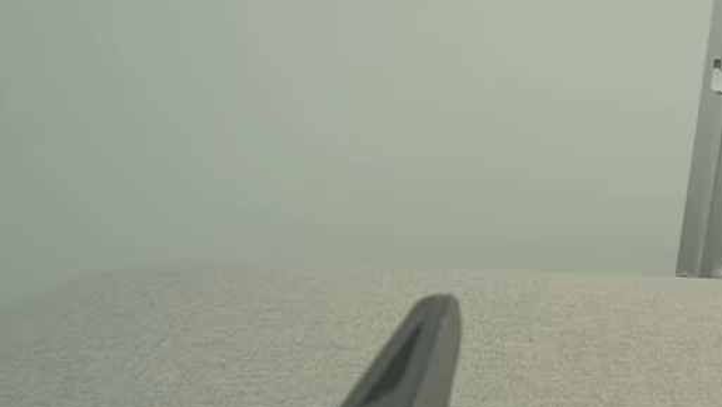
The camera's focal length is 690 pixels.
Query: What is the distance between pixel (x=10, y=131) and pixel (x=376, y=404), measured point to point? I need it in cm. Leave out the unit.
Result: 93
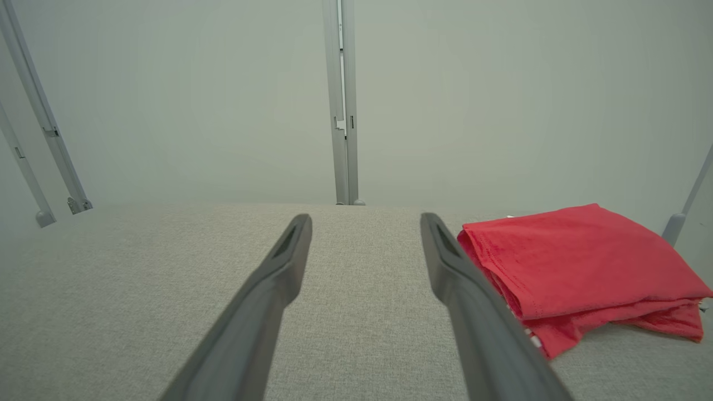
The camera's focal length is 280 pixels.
Query: What is the distance between the garment located at (x=563, y=267) and pixel (x=88, y=16), measured point to point? I need it in cm. Leave out the unit.
Result: 127
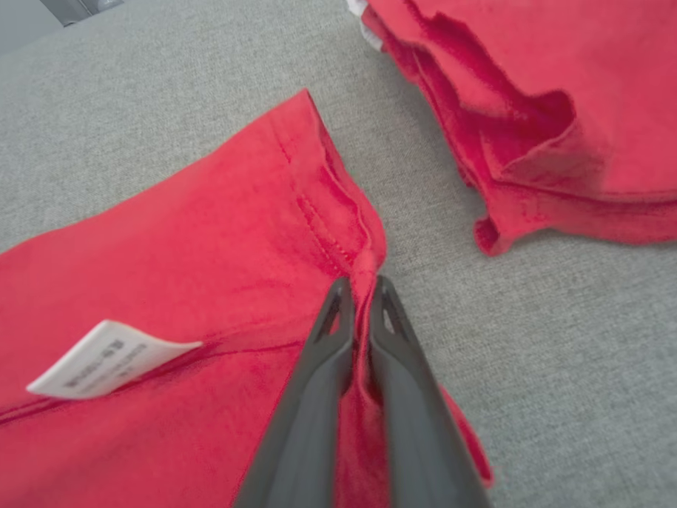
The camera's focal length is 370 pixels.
Query: What is the distance between the garment located at (x=170, y=288) and pixel (x=599, y=465), measured point to point? I need it in cm. Leave out the unit.
Result: 15
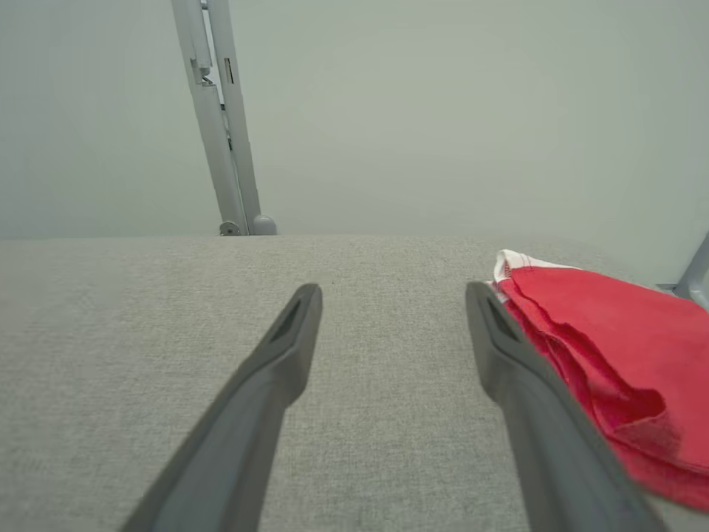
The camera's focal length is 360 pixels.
Query: What is the distance between pixel (x=421, y=312) and the pale wall located at (x=498, y=111), measured point to point? I need it in cm. Leave out the unit.
Result: 47
